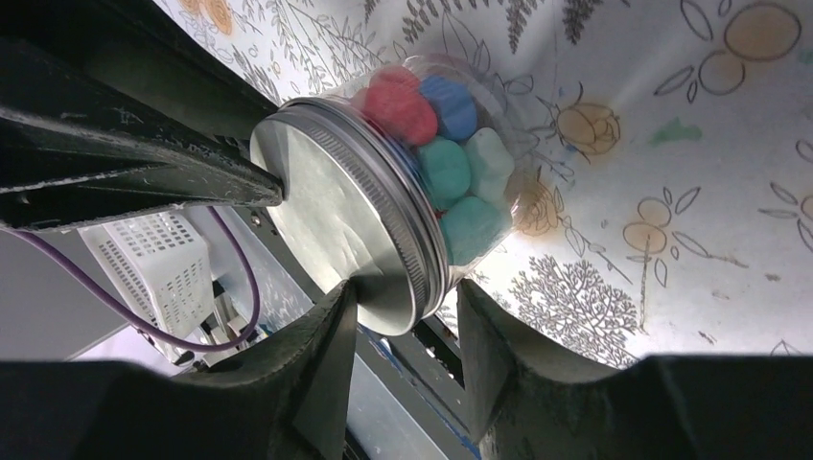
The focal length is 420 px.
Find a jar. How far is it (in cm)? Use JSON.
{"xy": [390, 153], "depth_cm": 11.1}
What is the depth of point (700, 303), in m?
0.128
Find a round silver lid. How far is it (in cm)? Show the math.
Location: (354, 219)
Edges: (286, 105), (416, 321)
Size in the image = √((416 - 286)² + (321 - 105)²) = 252 px
Actual size ≈ 7.5 cm
Distance = focal length · actual size / size in the image = 420 · 7.5 / 252 = 12.5 cm
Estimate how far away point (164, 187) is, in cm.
13.2
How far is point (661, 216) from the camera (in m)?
0.122
